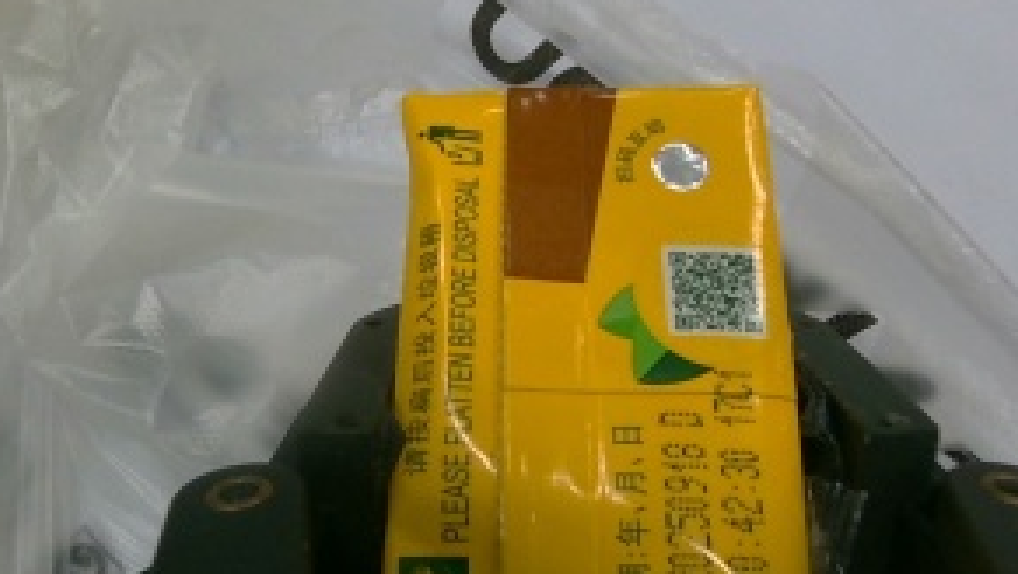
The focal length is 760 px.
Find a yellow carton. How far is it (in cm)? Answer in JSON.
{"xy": [596, 572], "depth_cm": 7.3}
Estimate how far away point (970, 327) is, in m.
0.190
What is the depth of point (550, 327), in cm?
8.1
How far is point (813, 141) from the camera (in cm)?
20.2
